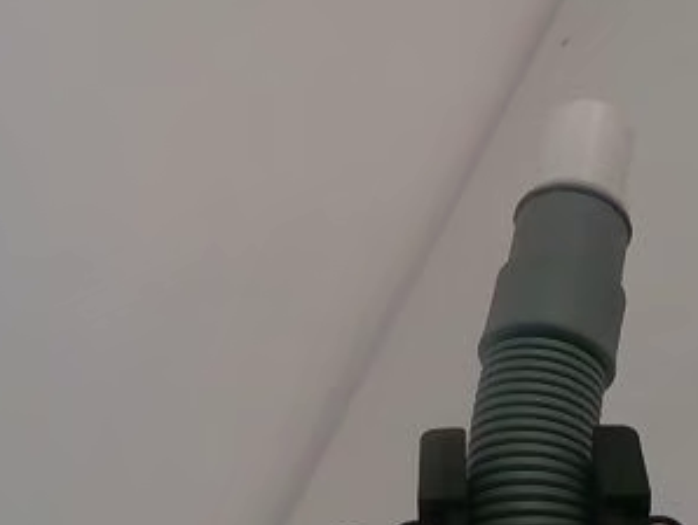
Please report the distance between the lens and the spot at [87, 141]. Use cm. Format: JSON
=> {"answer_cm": 46.9}
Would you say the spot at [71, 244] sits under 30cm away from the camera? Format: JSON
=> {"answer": false}
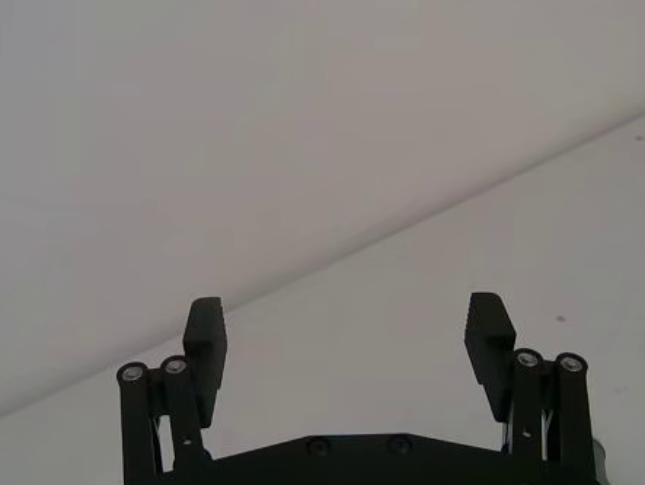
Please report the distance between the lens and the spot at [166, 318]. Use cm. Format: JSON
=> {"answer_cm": 39.8}
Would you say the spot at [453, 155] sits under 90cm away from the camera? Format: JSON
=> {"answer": true}
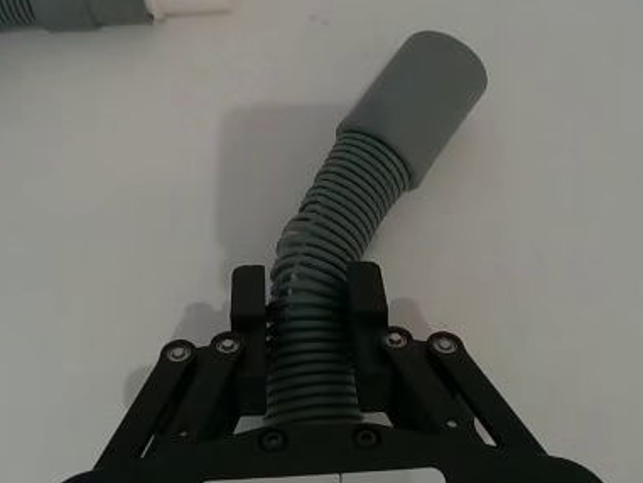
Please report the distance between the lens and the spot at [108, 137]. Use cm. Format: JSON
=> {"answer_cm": 20.3}
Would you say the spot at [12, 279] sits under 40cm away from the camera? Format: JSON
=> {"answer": true}
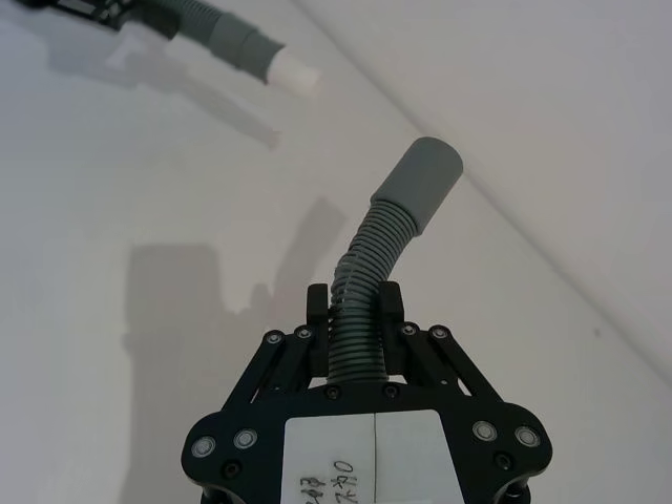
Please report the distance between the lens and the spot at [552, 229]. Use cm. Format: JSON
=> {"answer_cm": 41.5}
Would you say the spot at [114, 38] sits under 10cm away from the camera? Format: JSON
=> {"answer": false}
